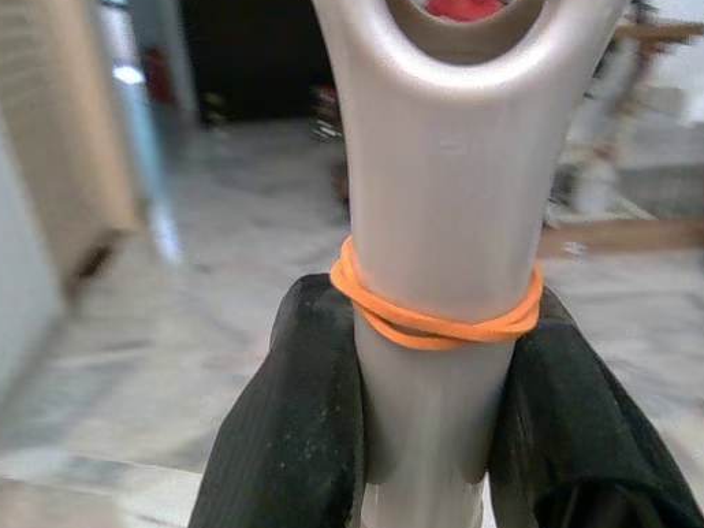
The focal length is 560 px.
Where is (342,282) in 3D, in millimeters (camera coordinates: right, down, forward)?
(-1, 2, 66)

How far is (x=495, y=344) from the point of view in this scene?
0.065 metres

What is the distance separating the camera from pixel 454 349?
63 mm

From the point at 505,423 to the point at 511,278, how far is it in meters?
0.026

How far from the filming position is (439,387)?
0.220ft

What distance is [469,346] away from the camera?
64mm

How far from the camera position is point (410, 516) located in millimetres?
86

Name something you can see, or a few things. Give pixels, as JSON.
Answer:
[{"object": "orange rubber band", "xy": [436, 322]}]

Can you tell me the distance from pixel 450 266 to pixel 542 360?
0.083 feet

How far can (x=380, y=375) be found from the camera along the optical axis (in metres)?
0.067

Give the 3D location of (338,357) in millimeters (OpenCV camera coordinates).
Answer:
(-2, 12, 70)

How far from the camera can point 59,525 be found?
0.988 m

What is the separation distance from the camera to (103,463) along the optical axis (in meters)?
1.098

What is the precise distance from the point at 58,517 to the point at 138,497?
0.134m

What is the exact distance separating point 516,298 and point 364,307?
0.018 m
